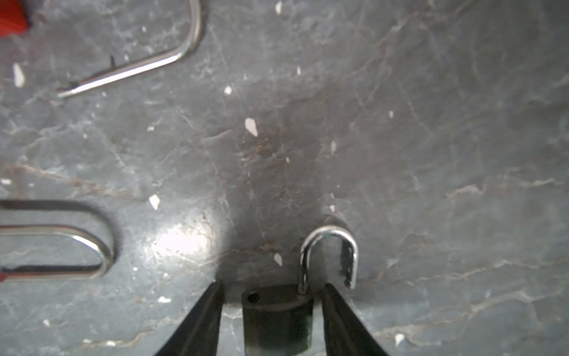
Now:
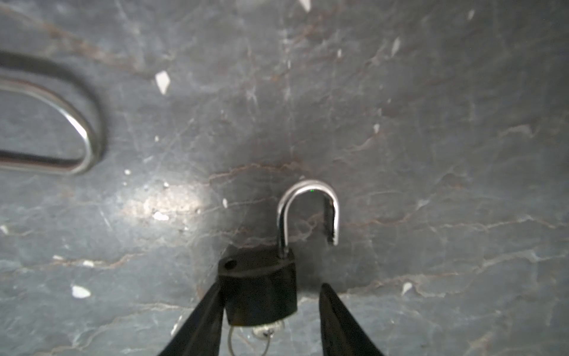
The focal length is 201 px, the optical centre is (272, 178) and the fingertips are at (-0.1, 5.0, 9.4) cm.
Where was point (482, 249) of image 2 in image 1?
[466, 296]
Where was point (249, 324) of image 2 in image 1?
out of view
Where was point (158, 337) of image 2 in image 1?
out of view
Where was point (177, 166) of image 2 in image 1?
[173, 259]
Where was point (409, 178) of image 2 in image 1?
[373, 243]
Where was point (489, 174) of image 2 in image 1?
[450, 230]
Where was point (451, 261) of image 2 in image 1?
[438, 310]
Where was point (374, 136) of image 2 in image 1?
[332, 214]
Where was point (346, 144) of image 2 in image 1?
[309, 223]
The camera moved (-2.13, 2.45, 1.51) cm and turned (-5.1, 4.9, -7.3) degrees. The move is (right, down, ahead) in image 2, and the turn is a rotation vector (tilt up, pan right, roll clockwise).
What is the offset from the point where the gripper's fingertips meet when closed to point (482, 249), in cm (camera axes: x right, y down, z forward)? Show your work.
Match in image 1: (466, 296)
Lens distortion: small
Without the rotation = (466, 296) rotated by (5.1, -4.9, 7.3) degrees = (414, 286)
Disparity in x = 414 − 482 = -68 px
Pixels from centre = 414 − 272 = 142 px
Depth = (focal length × move right − pixels from centre × move ahead) / disparity = (201 × (-2.13) − 142 × 1.51) / (-68) = (-428.13 − 214.42) / (-68) = -642.55 / (-68) = 9.4 cm
Right of the camera = (x − centre x) × depth / focal length = (482 − 272) × 9.4 / 201 = 9.8 cm
Down from the camera = (y − centre y) × depth / focal length = (249 − 178) × 9.4 / 201 = 3.3 cm
From the fingertips = (right, down, depth) − fingertips = (9.8, 3.3, 9.4) − (-0.1, 5.0, 9.4) = (9.9, -1.7, 0.0) cm
Between the fingers? no
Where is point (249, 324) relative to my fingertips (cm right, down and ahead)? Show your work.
Match in image 1: out of view, so can't triangulate
Estimated depth ≈ 8.1 cm
Right of the camera ≈ -0.9 cm
Down from the camera ≈ 5.5 cm
From the fingertips = (right, down, depth) − fingertips = (-0.9, 5.5, 8.1) − (-0.1, 5.0, 9.4) = (-0.8, 0.5, -1.3) cm
Between the fingers? yes
